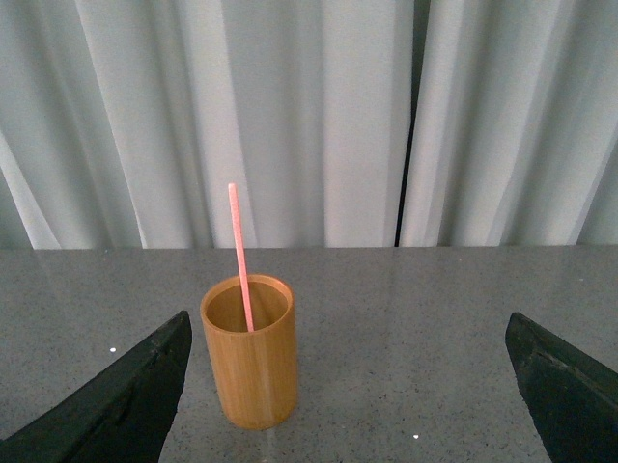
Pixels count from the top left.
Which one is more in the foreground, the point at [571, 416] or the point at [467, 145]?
point at [571, 416]

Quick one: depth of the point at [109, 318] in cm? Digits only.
51

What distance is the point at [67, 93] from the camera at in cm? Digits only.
57

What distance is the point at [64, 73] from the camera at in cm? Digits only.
56

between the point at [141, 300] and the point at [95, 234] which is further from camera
point at [95, 234]

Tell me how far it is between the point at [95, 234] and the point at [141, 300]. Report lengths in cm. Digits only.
22

